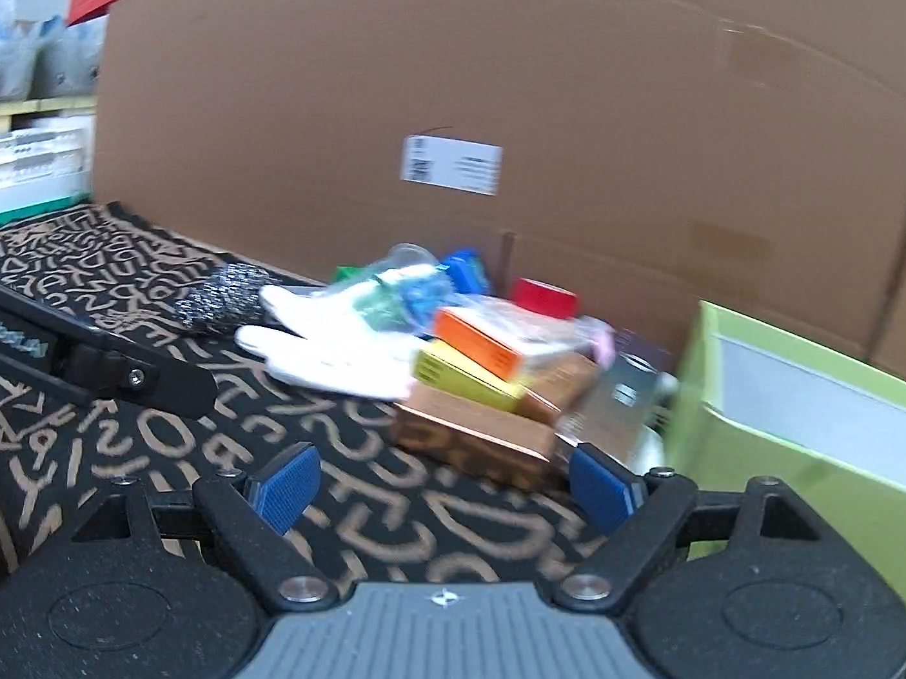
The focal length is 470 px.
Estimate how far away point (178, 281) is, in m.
0.372
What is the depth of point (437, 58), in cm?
33.5
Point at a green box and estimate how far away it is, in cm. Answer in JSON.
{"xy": [748, 369], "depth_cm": 27.4}
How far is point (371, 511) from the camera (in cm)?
19.0
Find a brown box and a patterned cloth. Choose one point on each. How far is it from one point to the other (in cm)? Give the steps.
Brown box: pixel (483, 442), depth ≈ 21.7 cm
Patterned cloth: pixel (391, 514), depth ≈ 19.1 cm
Gap across the image ≈ 5.0 cm
Depth gap = 21.7 − 19.1 = 2.6 cm
Distance = √(gap across the image² + depth gap²) = √(5.0² + 2.6²) = 5.6 cm
